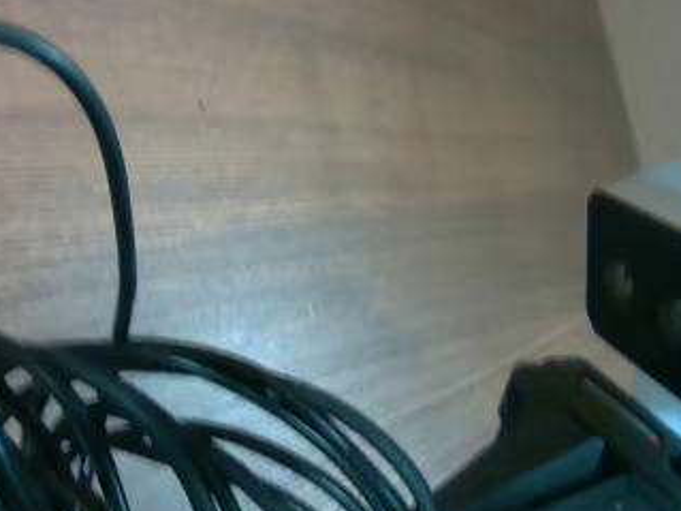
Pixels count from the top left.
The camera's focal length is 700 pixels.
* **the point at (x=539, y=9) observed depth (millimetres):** 701
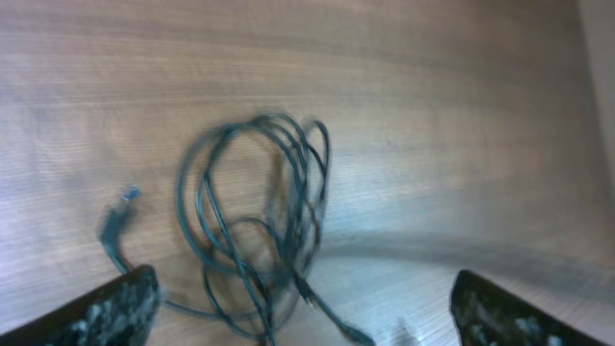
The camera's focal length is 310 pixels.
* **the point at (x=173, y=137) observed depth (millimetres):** 221
